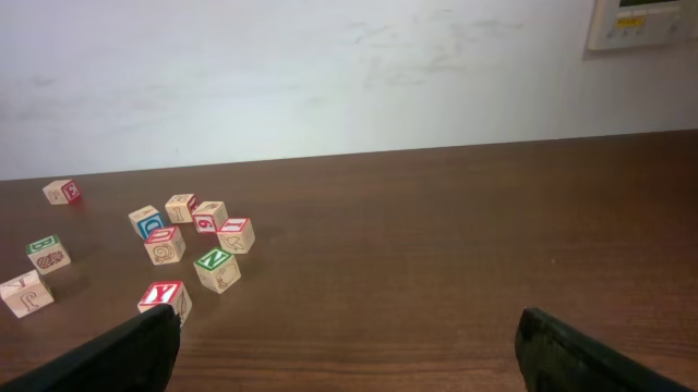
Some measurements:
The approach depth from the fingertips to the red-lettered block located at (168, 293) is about 17.8 cm.
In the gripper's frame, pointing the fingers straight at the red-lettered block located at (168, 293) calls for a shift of 16.1 cm to the left and 14.1 cm down.
